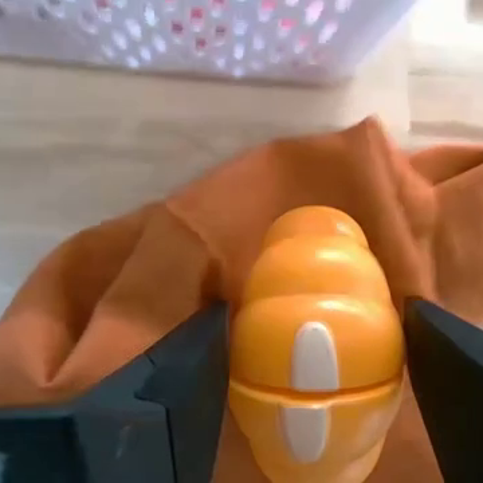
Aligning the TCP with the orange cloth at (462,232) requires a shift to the right.
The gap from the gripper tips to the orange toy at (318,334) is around two centimetres.
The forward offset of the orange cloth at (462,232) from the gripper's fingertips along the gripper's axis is four centimetres.
